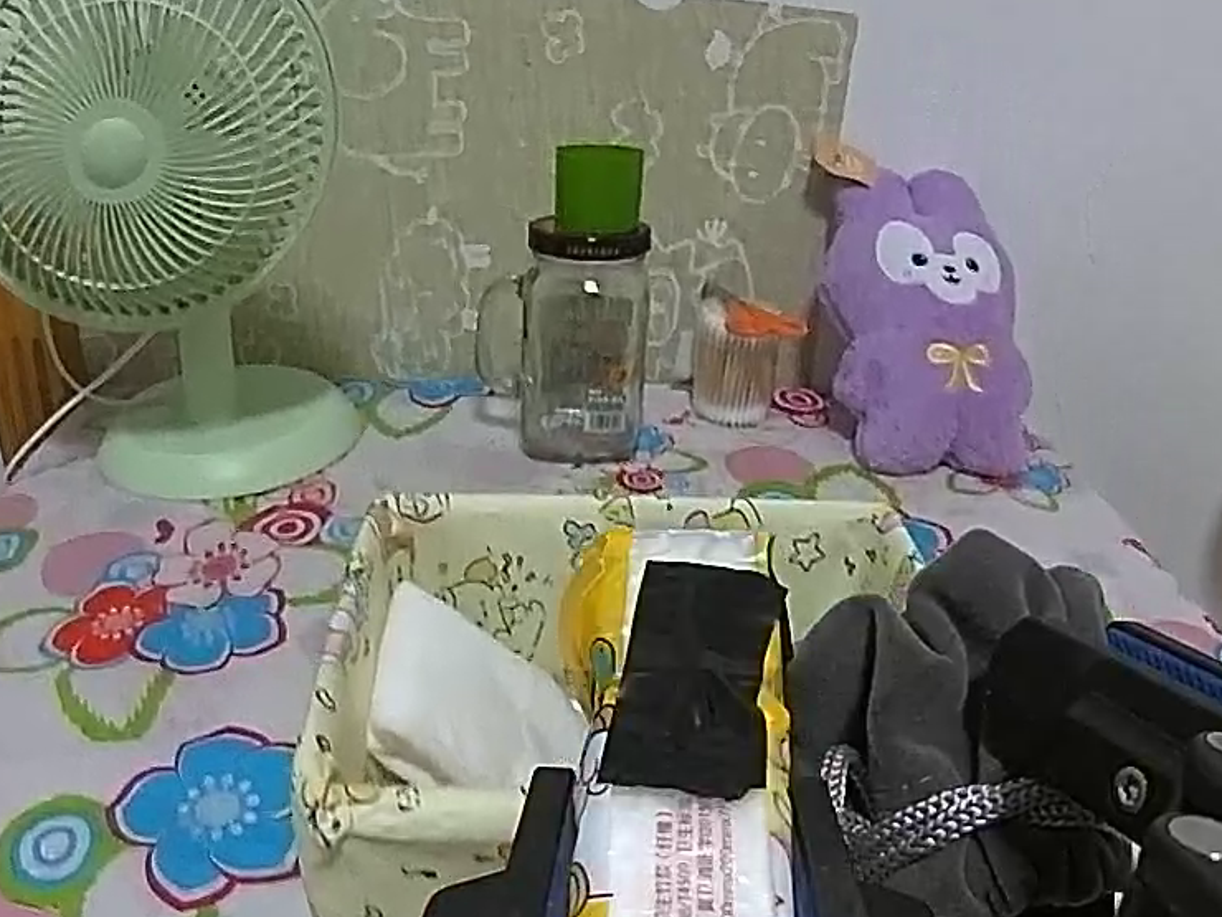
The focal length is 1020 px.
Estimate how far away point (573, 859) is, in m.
0.098
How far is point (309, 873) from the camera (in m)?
0.238
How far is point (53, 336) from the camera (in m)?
0.622
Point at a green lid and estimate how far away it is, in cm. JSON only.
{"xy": [600, 190], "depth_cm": 54.7}
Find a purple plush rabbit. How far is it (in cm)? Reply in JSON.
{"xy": [932, 324], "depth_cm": 62.0}
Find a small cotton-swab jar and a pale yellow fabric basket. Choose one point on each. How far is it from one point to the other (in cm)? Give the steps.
Small cotton-swab jar: at (740, 367), depth ≈ 66.2 cm
Pale yellow fabric basket: at (395, 821), depth ≈ 22.5 cm
Offset in the image plane ≈ 20.9 cm
Depth offset = 66.2 - 22.5 = 43.7 cm
Straight-line distance = sqrt(offset in the image plane^2 + depth offset^2) = sqrt(20.9^2 + 43.7^2) = 48.4 cm
